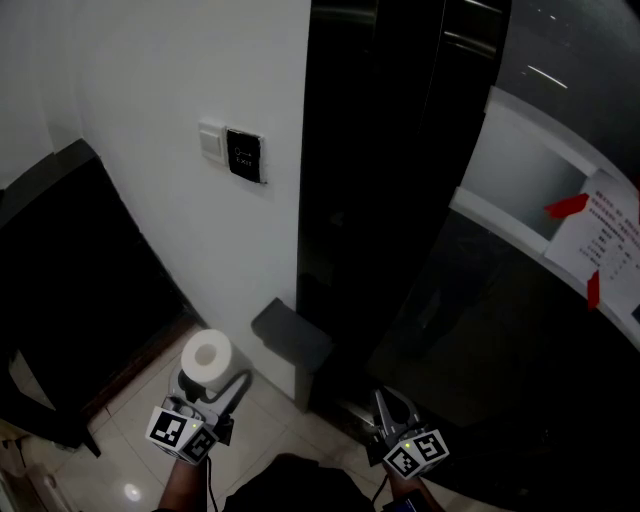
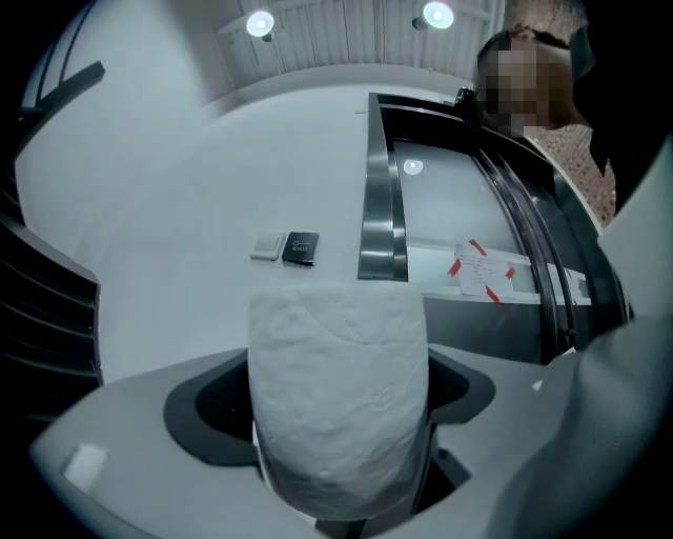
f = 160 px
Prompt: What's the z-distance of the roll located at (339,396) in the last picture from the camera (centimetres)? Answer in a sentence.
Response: The roll located at (339,396) in the last picture appears at a camera distance of 6.3 cm.

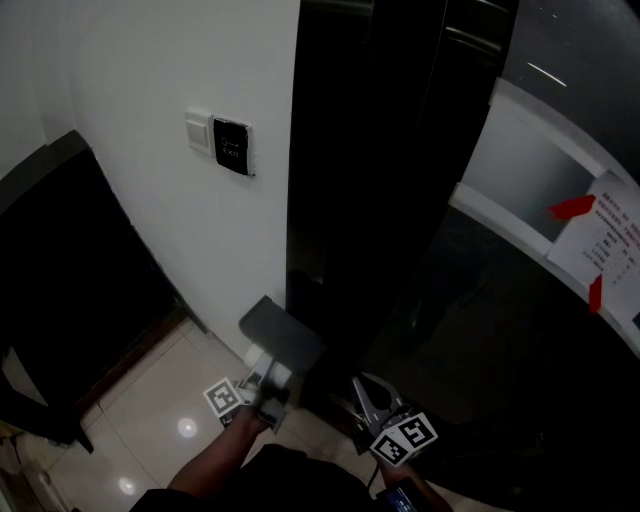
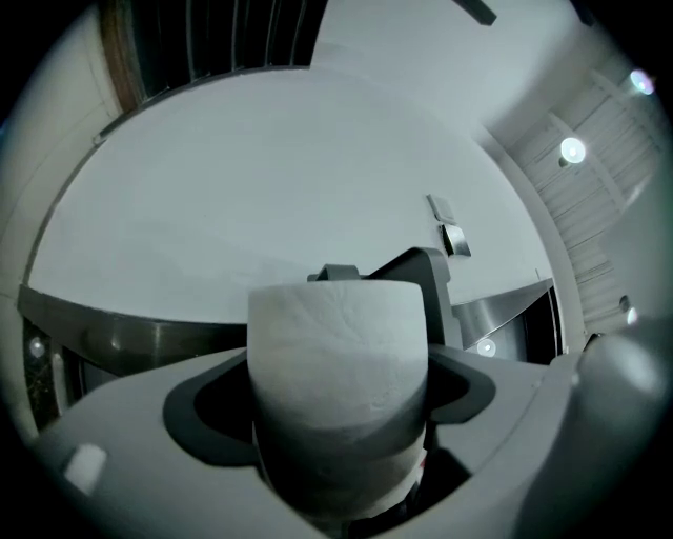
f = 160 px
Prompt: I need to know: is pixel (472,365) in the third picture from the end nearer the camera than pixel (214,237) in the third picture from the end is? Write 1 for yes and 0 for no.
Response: 1

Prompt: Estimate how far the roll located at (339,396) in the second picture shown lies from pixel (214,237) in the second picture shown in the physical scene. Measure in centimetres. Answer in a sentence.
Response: Pixel (214,237) in the second picture shown and the roll located at (339,396) in the second picture shown are 61.2 cm apart.

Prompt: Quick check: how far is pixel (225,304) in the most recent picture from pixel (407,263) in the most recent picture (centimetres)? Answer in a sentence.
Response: The direct distance between pixel (225,304) in the most recent picture and pixel (407,263) in the most recent picture works out to 21.6 cm.

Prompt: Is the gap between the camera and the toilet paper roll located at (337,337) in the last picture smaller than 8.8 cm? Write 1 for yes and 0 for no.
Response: 1

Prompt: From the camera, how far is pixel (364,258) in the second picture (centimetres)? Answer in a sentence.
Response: The estimated depth of pixel (364,258) in the second picture from the camera is 33.9 cm.

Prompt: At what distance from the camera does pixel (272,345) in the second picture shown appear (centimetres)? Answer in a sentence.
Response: The depth at pixel (272,345) in the second picture shown is 7.1 cm.

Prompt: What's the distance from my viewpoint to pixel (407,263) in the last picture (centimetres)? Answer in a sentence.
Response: From the lens, pixel (407,263) in the last picture is about 12.6 cm away.

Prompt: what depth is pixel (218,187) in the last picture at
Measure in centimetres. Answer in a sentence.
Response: Pixel (218,187) in the last picture appears at a camera distance of 21.8 cm.

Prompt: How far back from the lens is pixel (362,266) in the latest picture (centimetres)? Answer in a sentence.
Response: Pixel (362,266) in the latest picture has a depth from the camera of 25.5 cm.

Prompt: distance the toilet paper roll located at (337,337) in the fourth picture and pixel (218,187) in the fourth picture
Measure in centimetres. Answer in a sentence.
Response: The distance of the toilet paper roll located at (337,337) in the fourth picture from pixel (218,187) in the fourth picture is about 30.7 cm.

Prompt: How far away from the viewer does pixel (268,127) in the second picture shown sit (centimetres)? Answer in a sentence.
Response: Looking through the camera, pixel (268,127) in the second picture shown is about 85.5 cm away.

